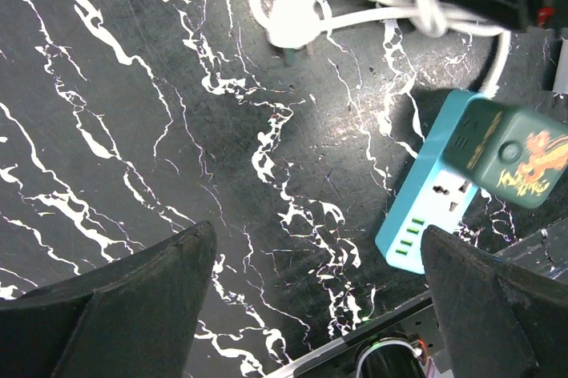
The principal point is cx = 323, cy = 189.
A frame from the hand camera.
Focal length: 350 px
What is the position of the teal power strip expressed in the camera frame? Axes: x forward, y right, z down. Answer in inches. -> (11.3, 3.7, 0.2)
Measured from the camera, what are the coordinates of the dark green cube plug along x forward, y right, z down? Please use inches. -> (8.4, 4.6, -1.0)
